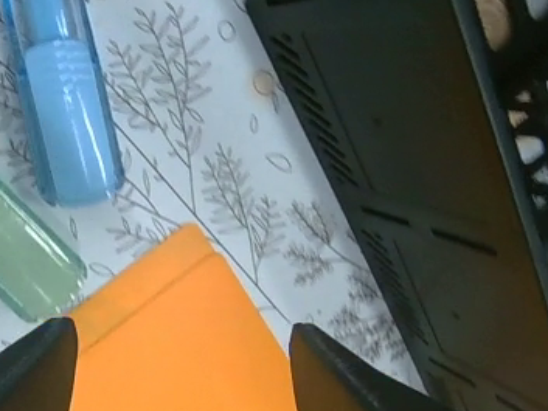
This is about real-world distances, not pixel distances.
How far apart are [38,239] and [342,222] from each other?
0.399ft

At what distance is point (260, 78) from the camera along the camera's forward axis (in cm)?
21.9

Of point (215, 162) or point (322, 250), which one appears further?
point (322, 250)

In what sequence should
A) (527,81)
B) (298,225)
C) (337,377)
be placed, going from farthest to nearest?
(527,81) → (298,225) → (337,377)

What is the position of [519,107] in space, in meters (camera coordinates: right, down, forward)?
(0.103, -0.041, 0.280)

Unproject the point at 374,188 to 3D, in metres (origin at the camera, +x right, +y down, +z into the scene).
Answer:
(0.034, -0.005, 0.217)

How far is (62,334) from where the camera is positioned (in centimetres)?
12.9

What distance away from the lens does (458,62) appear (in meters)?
0.148

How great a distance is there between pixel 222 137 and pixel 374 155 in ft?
0.171

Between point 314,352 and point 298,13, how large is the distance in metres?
0.108

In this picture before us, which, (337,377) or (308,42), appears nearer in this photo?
(337,377)

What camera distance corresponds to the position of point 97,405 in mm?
210

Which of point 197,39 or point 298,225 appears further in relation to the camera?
point 298,225

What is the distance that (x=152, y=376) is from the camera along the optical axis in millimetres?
219

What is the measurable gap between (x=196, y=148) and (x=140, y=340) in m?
0.072

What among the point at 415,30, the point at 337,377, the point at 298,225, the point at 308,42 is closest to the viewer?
the point at 337,377

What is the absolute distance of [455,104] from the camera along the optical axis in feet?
0.518

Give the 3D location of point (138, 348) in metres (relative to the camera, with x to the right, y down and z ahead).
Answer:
(-0.049, 0.052, 0.215)

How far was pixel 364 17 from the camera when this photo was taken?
16.5 centimetres

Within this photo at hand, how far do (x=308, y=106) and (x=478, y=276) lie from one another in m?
0.079

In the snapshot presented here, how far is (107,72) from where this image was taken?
0.631ft

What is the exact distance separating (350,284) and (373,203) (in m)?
0.048

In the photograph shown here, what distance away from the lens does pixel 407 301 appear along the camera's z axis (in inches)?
9.92
